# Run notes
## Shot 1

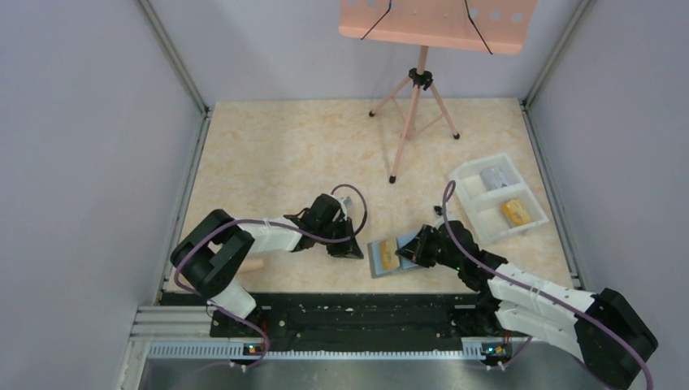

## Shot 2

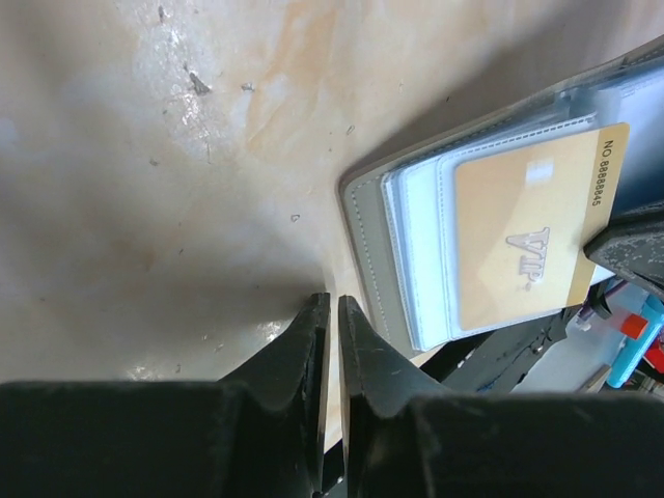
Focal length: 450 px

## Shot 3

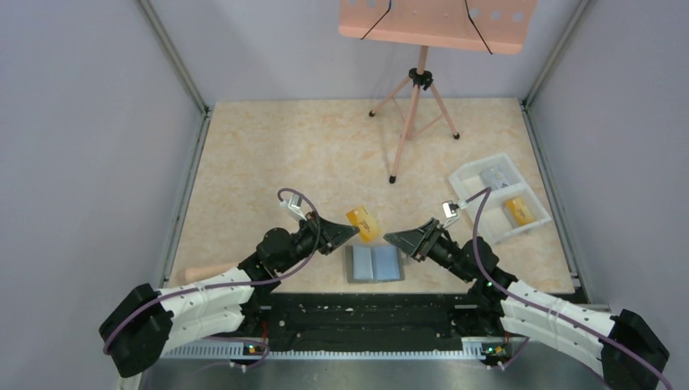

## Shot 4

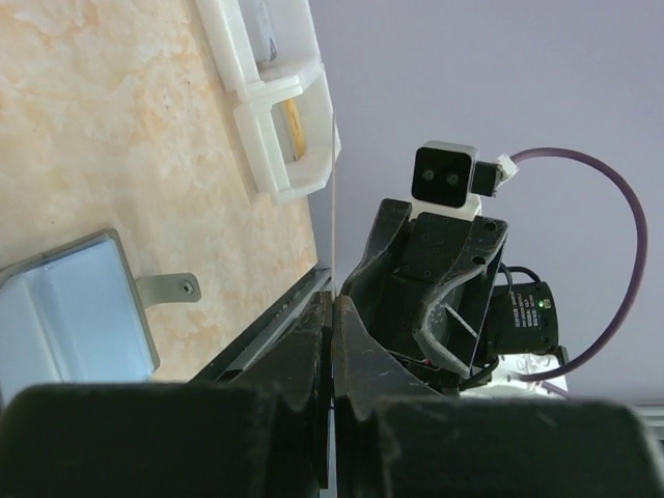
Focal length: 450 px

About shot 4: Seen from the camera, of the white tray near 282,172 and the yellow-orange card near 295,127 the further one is the yellow-orange card.
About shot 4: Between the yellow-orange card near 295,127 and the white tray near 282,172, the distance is 125 mm.
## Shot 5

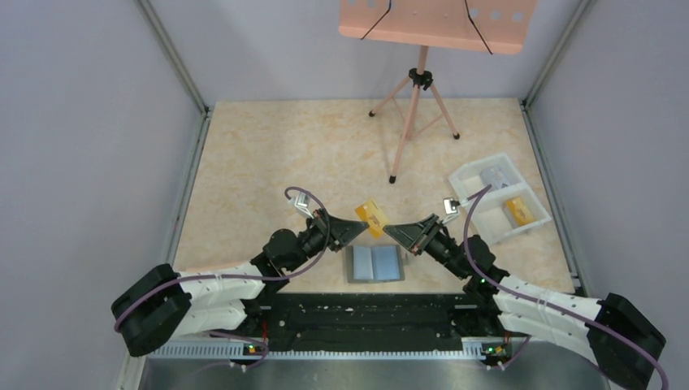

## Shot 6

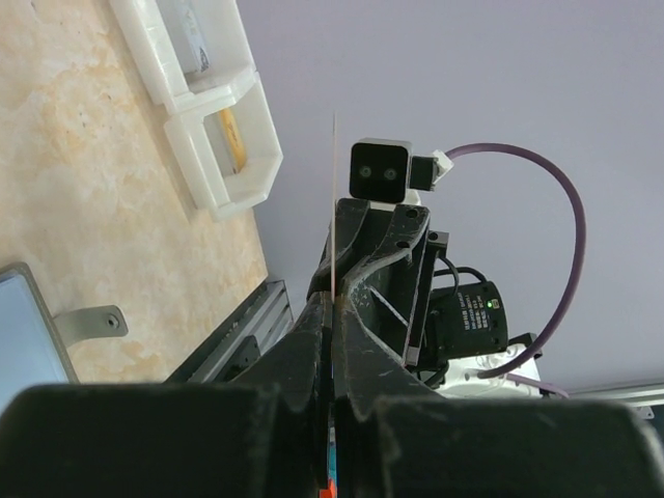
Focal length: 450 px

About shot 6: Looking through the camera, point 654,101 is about 645 mm away.
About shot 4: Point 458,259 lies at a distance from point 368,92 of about 537 mm.
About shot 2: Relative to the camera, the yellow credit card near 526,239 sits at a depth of 157 mm.
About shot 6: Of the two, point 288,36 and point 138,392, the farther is point 288,36.
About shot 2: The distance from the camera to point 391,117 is 134 mm.
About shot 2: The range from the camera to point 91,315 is 98 mm.
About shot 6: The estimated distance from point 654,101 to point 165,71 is 665 mm.
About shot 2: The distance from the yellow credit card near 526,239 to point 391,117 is 66 mm.
